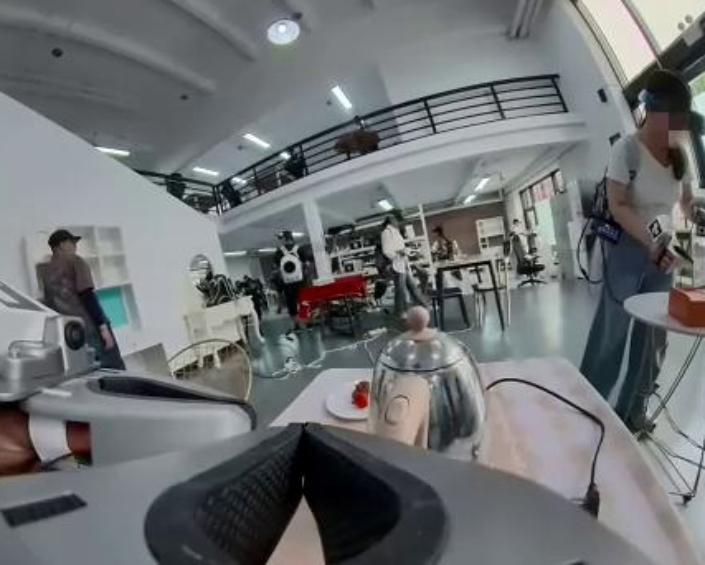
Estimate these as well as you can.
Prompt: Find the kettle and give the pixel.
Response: (430, 389)

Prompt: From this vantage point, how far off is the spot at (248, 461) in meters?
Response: 0.06 meters

